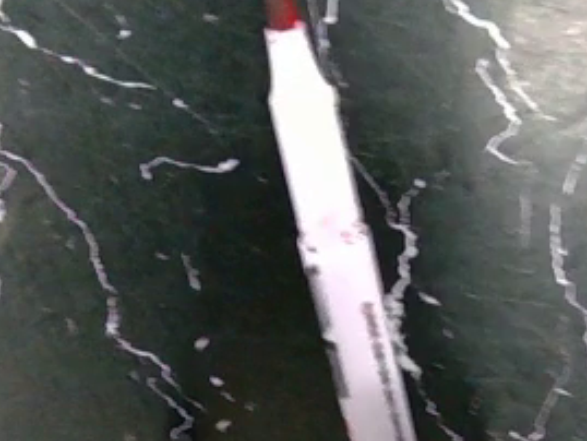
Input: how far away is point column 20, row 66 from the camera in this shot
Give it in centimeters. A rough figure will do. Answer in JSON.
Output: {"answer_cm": 12}
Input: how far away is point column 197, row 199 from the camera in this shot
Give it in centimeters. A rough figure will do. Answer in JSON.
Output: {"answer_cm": 13}
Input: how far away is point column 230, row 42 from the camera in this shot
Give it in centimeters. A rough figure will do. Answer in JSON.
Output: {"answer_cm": 12}
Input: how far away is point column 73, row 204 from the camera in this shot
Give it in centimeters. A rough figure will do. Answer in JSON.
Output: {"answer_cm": 13}
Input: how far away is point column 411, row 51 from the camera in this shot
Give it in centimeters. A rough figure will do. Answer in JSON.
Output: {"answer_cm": 12}
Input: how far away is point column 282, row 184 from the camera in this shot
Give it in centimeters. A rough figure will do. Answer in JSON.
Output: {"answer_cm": 12}
